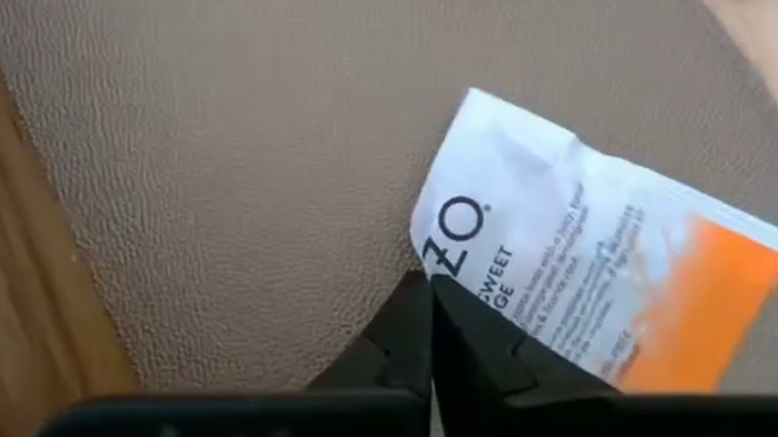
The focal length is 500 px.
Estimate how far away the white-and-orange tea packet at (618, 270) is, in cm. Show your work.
True size ≈ 7.9 cm
Edge pixels: (426, 181), (744, 329)
Size in pixels = √((744 − 426)² + (329 − 181)²) = 351 px
Depth = focal length × true size / size in pixels = 500 × 7.9 / 351 = 11.3 cm
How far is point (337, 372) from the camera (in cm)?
6.4
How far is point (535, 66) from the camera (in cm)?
12.8
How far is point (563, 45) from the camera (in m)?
0.129
